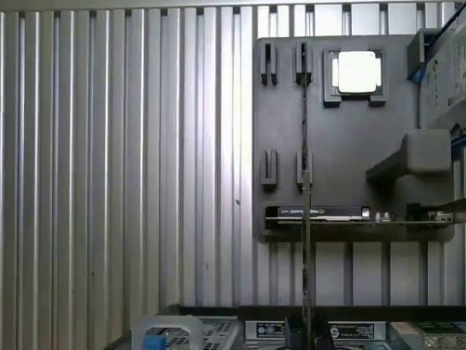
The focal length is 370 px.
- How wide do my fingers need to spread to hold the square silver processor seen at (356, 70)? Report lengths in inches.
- 2in
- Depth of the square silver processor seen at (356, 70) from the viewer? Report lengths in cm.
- 37cm
